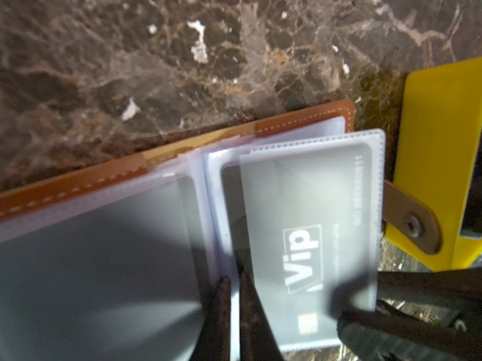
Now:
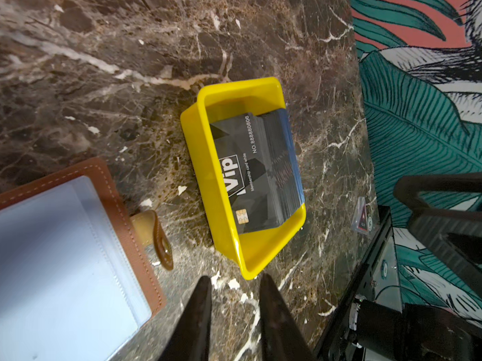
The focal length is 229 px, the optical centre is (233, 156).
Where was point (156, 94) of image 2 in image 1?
[396, 43]
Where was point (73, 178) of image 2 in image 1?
[331, 117]
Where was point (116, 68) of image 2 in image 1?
[379, 0]
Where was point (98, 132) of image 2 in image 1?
[347, 73]
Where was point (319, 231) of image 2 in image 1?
hidden
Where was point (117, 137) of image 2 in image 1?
[358, 85]
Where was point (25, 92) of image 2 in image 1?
[315, 6]
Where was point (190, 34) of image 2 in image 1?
out of view
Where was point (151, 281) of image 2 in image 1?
hidden
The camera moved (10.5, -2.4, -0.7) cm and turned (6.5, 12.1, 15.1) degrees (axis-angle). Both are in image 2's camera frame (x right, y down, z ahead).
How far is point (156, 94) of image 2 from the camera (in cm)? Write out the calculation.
Match in image 1: (396, 43)
Lens distortion: small, but non-square pixels can throw off triangulation
Depth ≈ 16.6 cm
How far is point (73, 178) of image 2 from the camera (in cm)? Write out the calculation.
Match in image 1: (331, 117)
Lens distortion: small
With the camera's turn undone = (331, 117) rotated by (-6.5, -12.1, -15.1) degrees = (268, 128)
Disparity in x = 268 - 73 = 195 px
Pixels from centre = 268 - 233 = 35 px
Depth = (focal length · move right - pixels from centre · move ahead) / disparity = (229 · 10.5 - 35 · (-0.7)) / 195 = (2404.5 - (-24.5)) / 195 = 2429 / 195 = 12.5 cm
